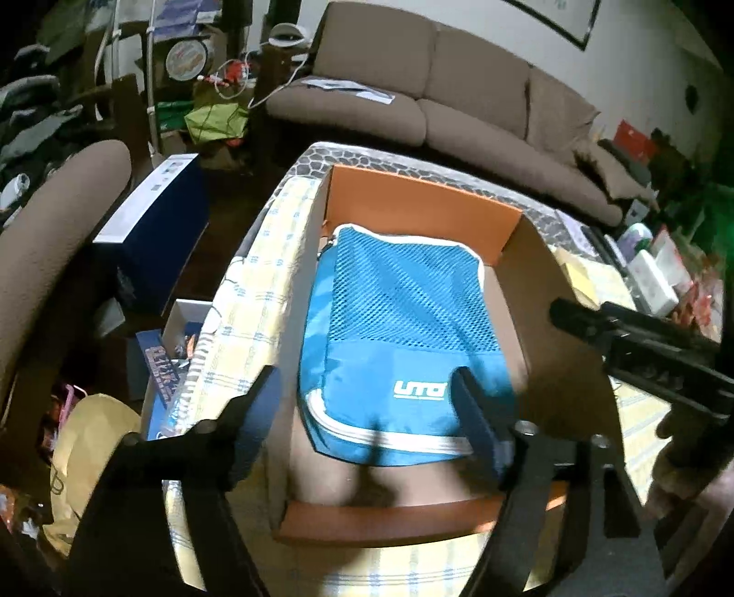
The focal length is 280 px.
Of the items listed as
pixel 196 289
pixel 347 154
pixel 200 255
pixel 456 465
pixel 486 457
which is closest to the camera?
pixel 486 457

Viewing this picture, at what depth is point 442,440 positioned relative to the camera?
0.582 ft

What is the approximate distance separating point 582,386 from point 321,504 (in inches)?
8.85

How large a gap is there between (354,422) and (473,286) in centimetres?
17.5

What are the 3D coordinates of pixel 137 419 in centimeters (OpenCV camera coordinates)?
(-43.5, 23.5, 37.2)

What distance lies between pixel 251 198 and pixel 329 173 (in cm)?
88.0

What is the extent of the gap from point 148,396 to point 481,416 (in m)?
0.54

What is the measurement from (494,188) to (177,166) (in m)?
0.81

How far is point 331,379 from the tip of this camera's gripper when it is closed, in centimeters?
5.9

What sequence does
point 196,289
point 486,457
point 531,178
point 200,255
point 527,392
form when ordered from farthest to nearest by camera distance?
1. point 531,178
2. point 200,255
3. point 196,289
4. point 527,392
5. point 486,457

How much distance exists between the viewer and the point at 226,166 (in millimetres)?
1054

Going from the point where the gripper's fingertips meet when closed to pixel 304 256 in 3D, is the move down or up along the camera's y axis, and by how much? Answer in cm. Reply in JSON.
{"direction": "up", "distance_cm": 6.2}

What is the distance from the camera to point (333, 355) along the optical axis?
202mm

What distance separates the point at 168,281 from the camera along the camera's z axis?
636 mm

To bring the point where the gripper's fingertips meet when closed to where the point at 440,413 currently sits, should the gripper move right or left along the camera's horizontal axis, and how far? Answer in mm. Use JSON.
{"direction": "right", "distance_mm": 56}

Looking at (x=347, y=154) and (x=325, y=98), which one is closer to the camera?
(x=347, y=154)

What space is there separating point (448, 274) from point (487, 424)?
0.21 m

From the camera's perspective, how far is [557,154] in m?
1.21

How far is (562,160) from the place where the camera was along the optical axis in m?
1.19

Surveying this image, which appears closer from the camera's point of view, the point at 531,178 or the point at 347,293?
the point at 347,293

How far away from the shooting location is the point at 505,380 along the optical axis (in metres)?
0.20

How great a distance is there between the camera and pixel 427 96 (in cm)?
116.4

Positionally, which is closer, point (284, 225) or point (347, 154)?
point (284, 225)

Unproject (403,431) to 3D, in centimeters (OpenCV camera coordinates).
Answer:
(2.6, 9.3, 17.8)

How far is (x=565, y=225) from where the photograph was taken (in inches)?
21.26

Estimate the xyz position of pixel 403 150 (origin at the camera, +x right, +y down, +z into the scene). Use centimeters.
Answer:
(14.0, -52.6, 92.3)

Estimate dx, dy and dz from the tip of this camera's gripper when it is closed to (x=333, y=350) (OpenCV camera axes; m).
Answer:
(-0.023, 0.005, 0.075)
